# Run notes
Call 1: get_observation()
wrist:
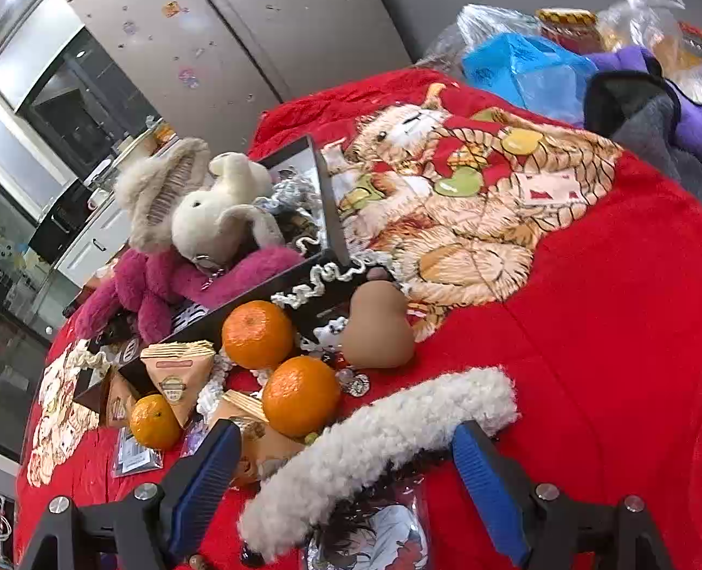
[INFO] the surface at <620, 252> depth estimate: 13.7 cm
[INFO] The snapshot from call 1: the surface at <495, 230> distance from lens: 18.7 cm
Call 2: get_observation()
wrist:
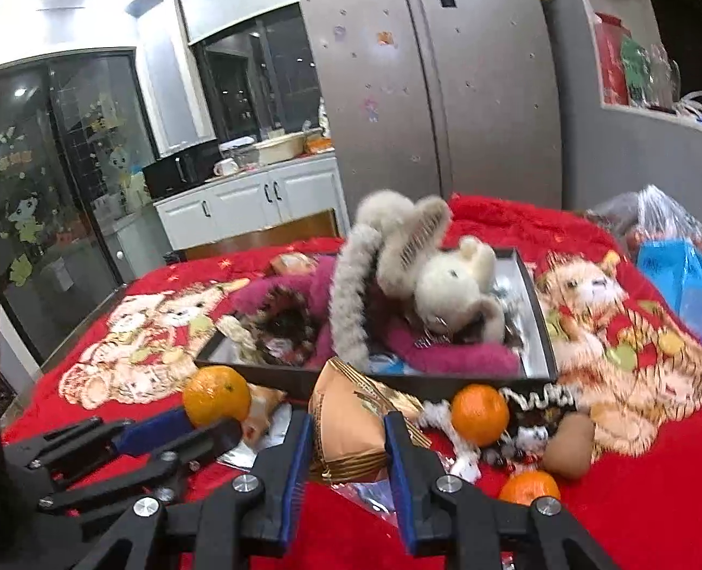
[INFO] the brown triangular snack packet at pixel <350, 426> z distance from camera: 10.0 cm
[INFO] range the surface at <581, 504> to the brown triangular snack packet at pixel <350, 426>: 17.4 cm
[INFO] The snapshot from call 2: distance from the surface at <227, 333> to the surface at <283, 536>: 23.8 cm
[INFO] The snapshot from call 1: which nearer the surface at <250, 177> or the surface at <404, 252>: The surface at <404, 252>
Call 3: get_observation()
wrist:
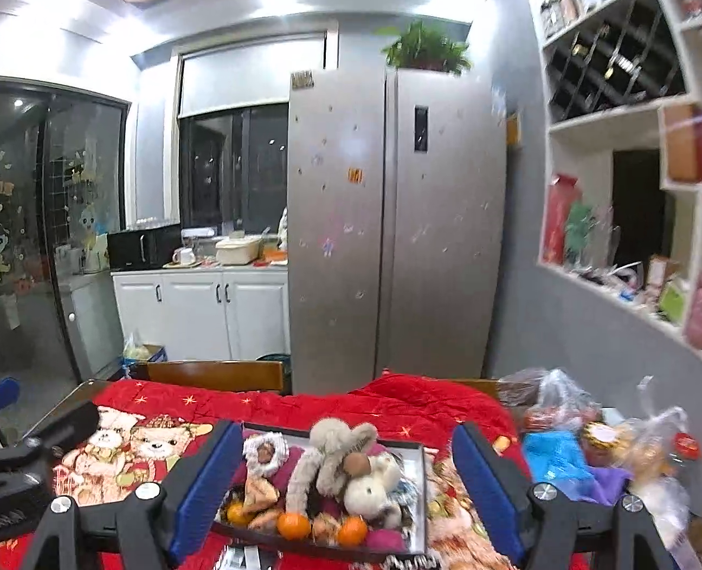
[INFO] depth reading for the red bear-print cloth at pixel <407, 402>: 63.9 cm
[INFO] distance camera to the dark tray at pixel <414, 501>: 37.5 cm
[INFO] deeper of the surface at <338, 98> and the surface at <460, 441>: The surface at <338, 98>
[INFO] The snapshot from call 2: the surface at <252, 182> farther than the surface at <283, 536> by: 171.1 cm
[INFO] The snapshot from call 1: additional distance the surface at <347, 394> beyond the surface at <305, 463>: 5.2 cm
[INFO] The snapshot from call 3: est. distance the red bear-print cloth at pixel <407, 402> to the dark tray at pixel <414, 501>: 27.1 cm
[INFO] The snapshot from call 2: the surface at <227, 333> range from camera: 27.5 cm
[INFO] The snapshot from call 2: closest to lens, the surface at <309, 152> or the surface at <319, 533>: The surface at <319, 533>
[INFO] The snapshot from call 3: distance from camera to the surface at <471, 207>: 127.2 cm
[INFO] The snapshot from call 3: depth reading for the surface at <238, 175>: 215.3 cm
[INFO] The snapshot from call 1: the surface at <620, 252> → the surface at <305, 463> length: 18.8 cm
